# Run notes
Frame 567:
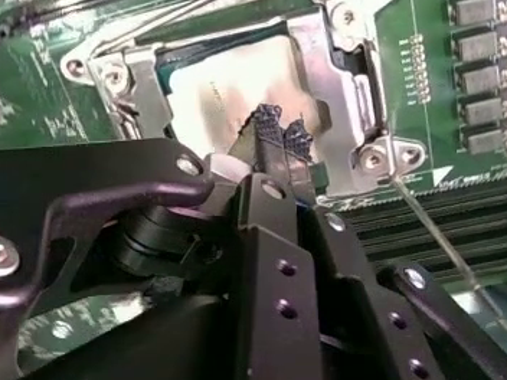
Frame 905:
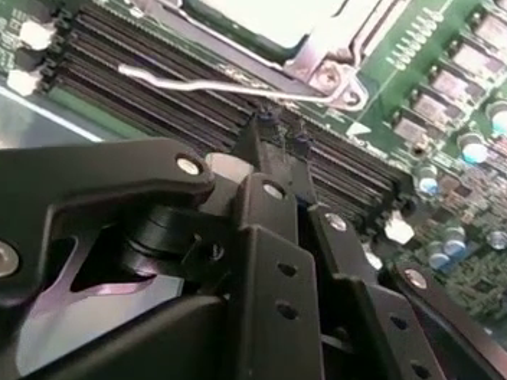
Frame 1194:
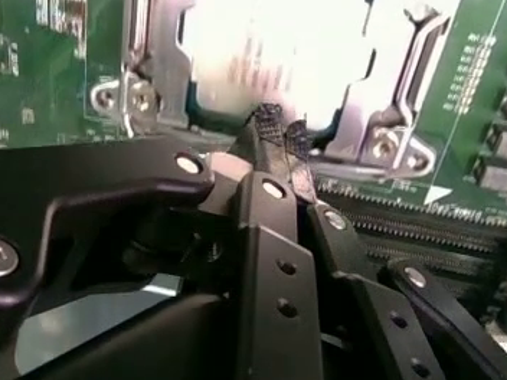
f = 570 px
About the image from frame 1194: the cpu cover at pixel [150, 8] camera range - 0.148 metres
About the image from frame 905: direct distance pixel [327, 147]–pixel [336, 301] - 0.117 metres
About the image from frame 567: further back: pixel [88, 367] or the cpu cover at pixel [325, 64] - the cpu cover at pixel [325, 64]
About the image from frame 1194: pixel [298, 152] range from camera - 0.149 metres
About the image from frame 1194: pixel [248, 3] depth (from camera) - 0.143 metres
